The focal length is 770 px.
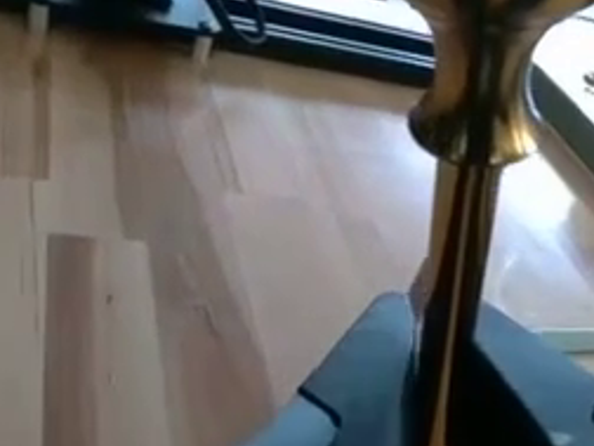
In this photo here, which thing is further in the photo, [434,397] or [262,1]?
[262,1]

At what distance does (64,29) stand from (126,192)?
17.4 centimetres

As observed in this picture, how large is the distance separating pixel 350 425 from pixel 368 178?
1.363ft

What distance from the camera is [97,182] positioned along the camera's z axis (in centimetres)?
39.4

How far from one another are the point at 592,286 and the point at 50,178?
0.32 m

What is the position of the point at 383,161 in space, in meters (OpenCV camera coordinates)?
(0.058, -0.041, 0.500)

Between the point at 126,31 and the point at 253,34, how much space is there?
9.0cm

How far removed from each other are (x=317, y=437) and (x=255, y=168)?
387 millimetres

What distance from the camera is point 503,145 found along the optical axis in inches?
3.04

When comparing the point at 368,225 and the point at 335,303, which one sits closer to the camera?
the point at 335,303

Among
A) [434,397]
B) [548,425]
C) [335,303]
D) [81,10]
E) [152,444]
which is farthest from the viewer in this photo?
[81,10]

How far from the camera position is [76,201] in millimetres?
377

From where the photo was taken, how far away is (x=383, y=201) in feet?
1.52

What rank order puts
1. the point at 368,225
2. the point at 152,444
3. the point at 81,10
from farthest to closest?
the point at 81,10 > the point at 368,225 > the point at 152,444

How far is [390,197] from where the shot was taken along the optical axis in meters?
0.47

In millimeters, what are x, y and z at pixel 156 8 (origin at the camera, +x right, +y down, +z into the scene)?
(-94, -147, 526)

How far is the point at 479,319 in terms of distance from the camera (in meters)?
0.09

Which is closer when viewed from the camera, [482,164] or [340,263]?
[482,164]

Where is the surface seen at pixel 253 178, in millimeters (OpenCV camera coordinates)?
(-24, -26, 439)

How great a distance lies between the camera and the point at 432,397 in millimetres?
89

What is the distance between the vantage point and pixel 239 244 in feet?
1.27

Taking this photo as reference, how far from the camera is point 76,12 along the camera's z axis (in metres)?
0.50

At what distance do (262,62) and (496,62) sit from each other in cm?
50.6
